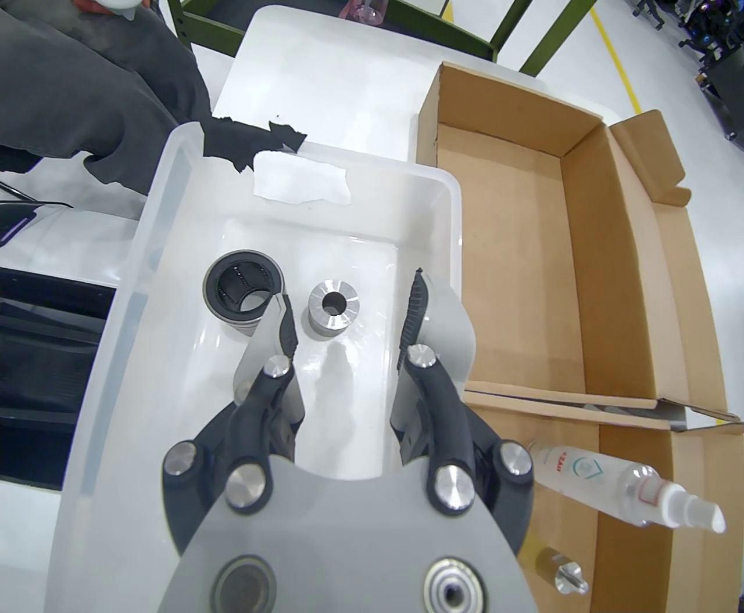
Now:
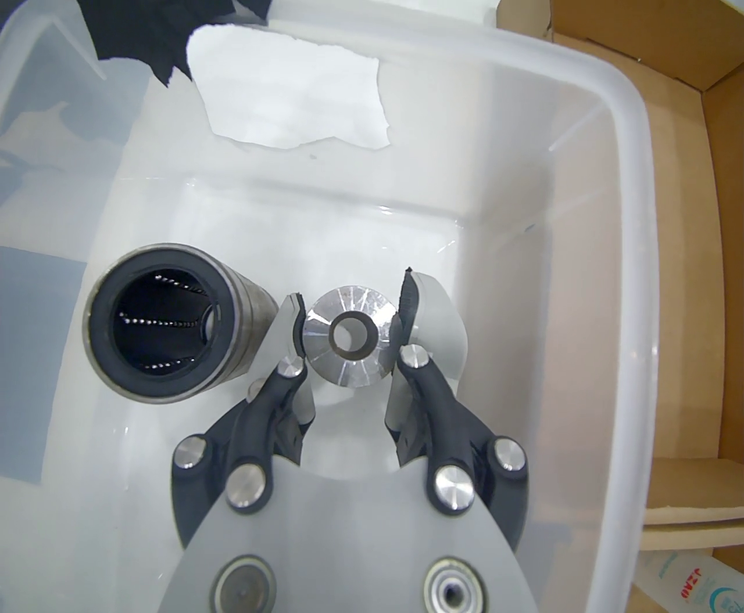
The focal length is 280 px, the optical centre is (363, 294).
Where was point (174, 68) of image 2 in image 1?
[246, 166]
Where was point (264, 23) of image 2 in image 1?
[295, 153]
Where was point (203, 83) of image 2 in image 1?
[257, 172]
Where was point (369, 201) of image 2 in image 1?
[341, 233]
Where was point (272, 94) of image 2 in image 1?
[293, 179]
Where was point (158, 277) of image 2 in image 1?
[234, 267]
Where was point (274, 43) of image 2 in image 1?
[296, 160]
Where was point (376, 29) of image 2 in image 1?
[344, 158]
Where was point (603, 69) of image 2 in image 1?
[442, 173]
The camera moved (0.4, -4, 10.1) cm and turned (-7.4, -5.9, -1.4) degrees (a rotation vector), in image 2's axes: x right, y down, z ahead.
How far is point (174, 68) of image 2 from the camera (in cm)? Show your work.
Same point in image 1: (246, 166)
Lens distortion: too large to triangulate
Depth by eye ≈ 9.3 cm
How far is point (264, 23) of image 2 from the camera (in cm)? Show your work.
Same point in image 1: (295, 153)
Lens distortion: too large to triangulate
Depth by eye ≈ 7.8 cm
